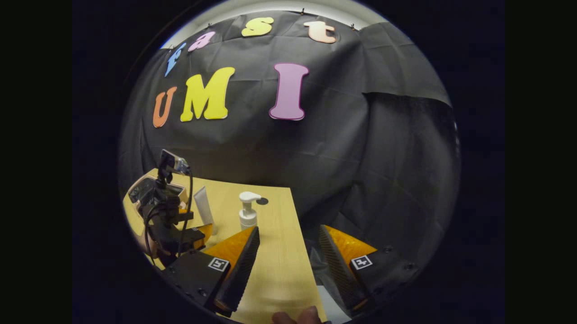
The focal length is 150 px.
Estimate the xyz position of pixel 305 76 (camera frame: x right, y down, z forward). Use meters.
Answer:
(0.071, -0.470, 0.544)

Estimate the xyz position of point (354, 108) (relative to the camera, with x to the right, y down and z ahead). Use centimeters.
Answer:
(35.3, -34.8, 66.4)

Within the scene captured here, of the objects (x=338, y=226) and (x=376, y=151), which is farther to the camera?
(x=338, y=226)

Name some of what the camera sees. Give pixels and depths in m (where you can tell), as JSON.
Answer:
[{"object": "pump bottle", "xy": [248, 211], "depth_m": 0.299}, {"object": "suitcase", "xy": [144, 189]}, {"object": "tube", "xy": [203, 206], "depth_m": 0.310}]

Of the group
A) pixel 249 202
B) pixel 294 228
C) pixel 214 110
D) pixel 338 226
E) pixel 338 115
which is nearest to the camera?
pixel 249 202

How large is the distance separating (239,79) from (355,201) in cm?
100.1

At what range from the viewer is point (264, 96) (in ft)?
1.839

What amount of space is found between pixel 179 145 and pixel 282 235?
29.51 inches

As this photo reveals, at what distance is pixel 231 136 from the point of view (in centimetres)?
61.6

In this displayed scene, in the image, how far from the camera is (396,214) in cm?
51.8

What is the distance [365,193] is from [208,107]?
99.7cm

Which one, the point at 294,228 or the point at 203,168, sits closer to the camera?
the point at 294,228

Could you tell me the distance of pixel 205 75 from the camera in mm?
512

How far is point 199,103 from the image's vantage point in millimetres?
558

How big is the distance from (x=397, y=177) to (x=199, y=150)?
102.2 cm

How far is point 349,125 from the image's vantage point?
68.7cm

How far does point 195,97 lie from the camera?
0.545 meters

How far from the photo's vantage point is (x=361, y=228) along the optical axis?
2.304 ft
